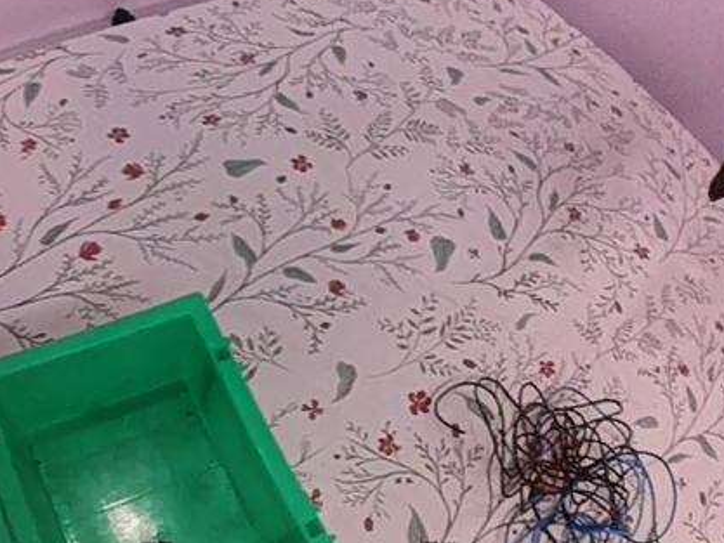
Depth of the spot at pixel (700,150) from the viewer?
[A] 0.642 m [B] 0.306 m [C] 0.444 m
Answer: [A]
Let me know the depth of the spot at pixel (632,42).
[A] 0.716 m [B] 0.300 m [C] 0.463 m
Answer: [A]
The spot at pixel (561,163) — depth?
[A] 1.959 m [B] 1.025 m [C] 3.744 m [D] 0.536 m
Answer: [D]
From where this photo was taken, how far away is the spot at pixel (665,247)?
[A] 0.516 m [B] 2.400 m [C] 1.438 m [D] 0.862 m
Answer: [A]
